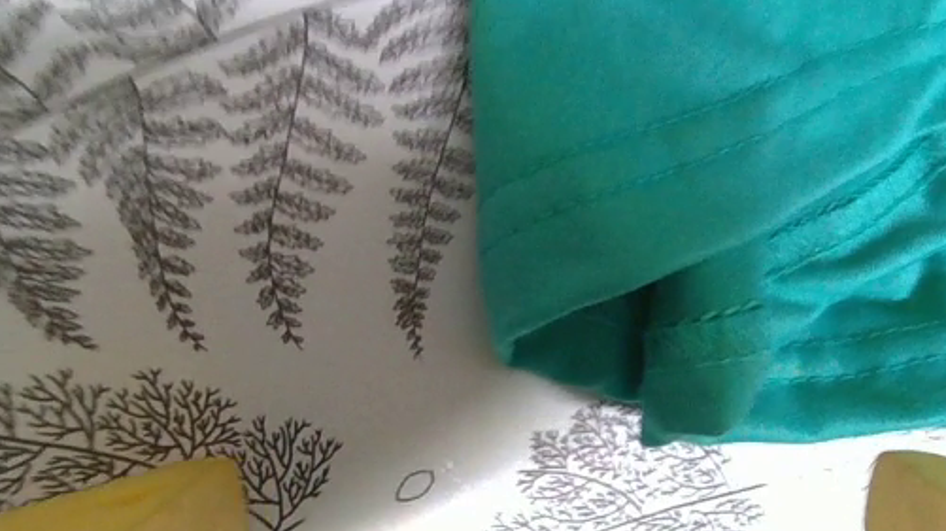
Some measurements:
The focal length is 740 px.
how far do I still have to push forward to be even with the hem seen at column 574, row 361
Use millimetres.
28
